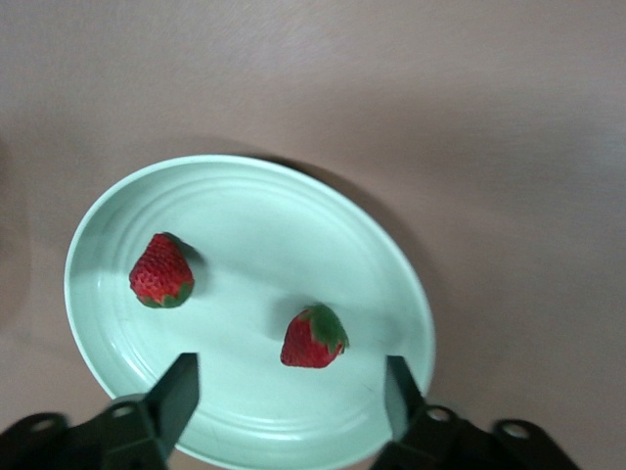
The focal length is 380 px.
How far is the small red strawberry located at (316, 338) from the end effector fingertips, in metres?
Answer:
roughly 0.031 m
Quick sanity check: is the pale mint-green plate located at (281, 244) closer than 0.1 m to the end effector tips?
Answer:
yep
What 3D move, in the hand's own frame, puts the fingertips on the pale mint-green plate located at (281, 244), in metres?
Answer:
left: 0.008 m, up: 0.056 m, forward: 0.038 m
